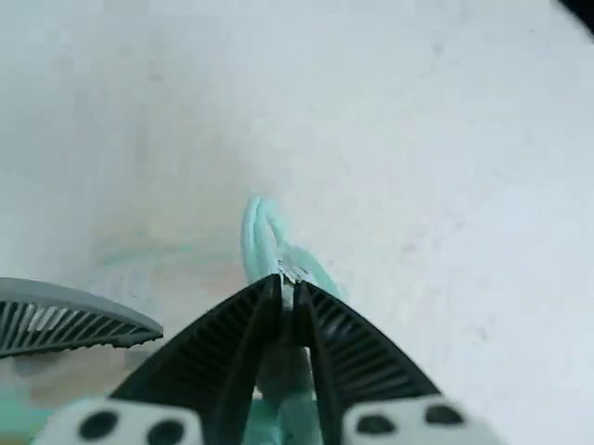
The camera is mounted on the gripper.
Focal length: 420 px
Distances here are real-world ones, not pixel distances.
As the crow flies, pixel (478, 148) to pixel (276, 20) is 18.5 cm.
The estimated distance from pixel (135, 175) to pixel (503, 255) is 28.5 cm.
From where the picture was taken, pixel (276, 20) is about 31.2 cm away.
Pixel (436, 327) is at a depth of 32.2 cm.
